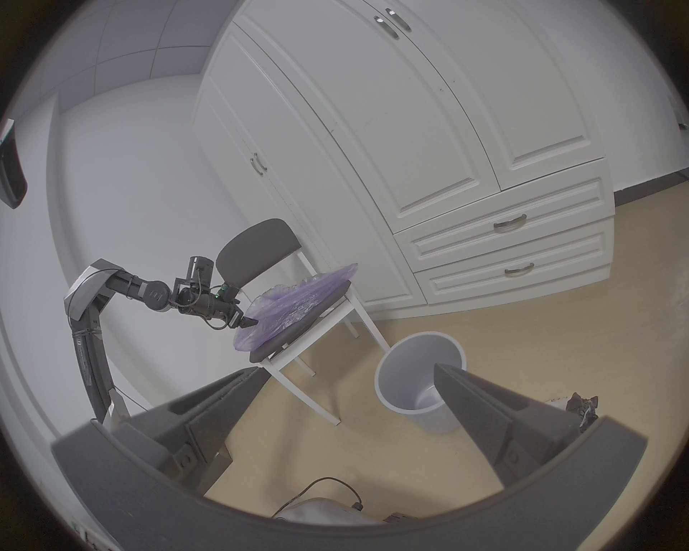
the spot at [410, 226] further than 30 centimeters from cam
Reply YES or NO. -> YES
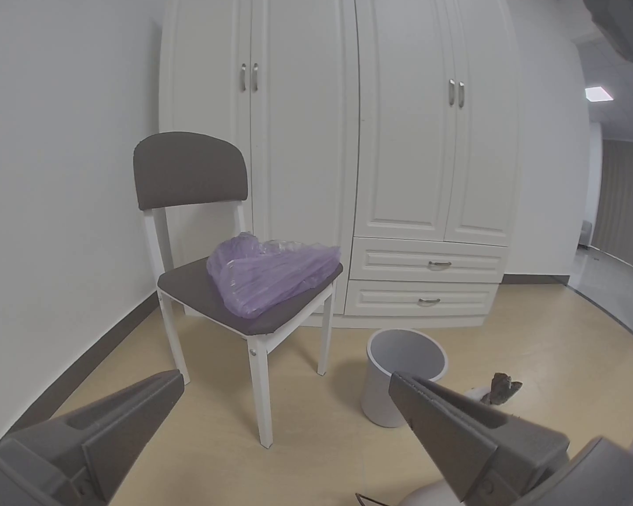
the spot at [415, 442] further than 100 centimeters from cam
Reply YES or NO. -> NO
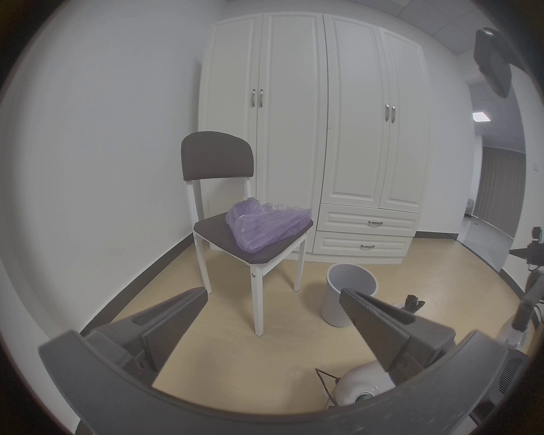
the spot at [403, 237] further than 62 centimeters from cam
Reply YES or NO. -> YES
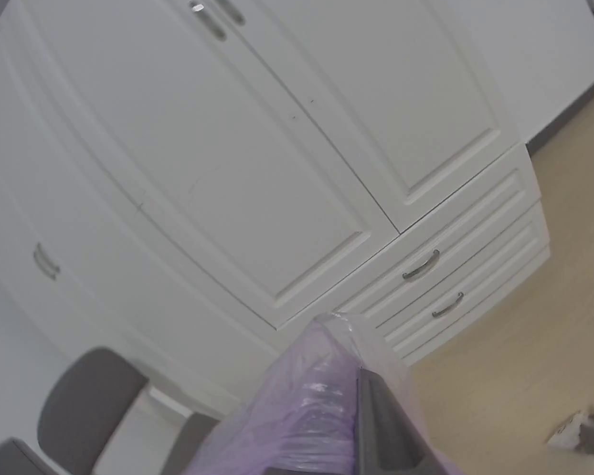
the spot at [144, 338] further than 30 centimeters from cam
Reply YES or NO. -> YES
